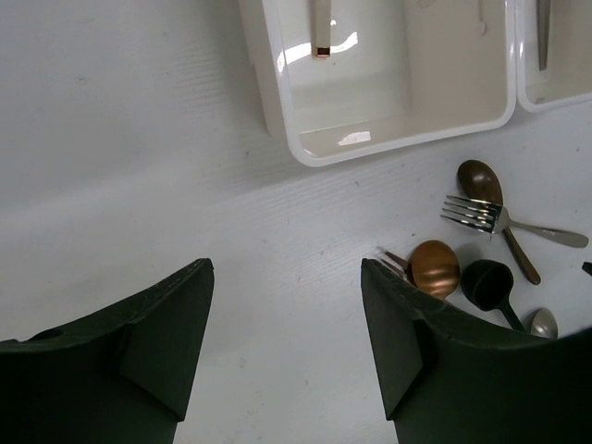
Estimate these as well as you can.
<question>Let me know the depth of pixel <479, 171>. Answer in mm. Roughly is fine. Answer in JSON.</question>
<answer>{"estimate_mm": 317}</answer>
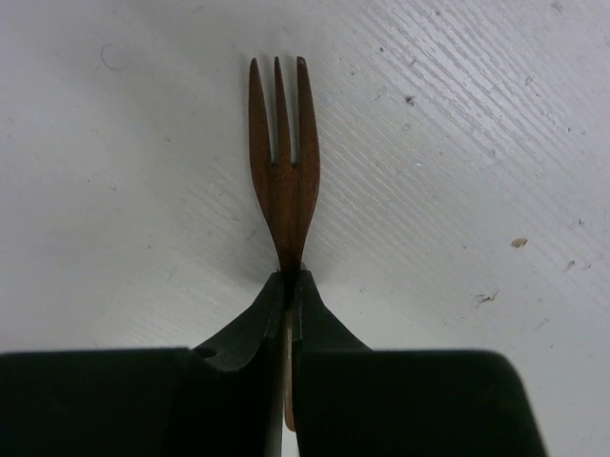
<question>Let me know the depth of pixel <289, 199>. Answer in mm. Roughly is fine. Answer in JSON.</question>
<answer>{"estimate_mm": 131}</answer>
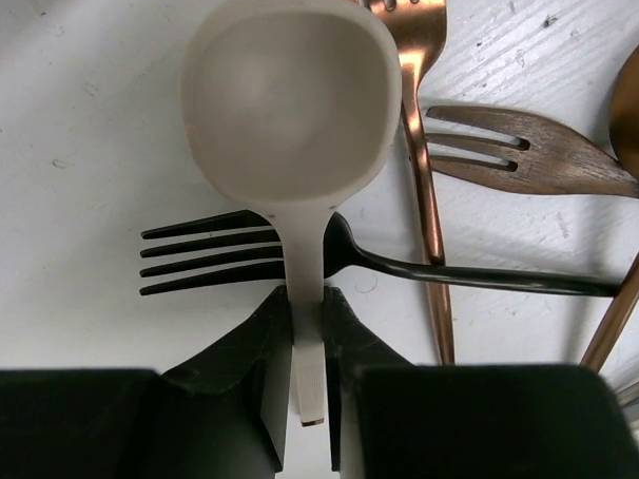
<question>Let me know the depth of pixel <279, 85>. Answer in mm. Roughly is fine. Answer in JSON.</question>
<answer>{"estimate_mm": 96}</answer>
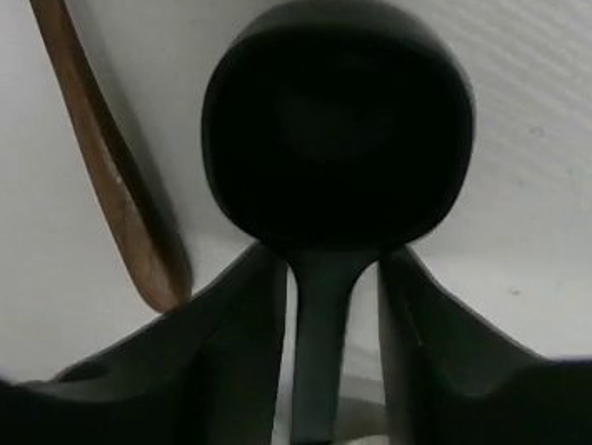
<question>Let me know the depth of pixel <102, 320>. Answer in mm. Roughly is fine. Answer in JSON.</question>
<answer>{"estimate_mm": 172}</answer>
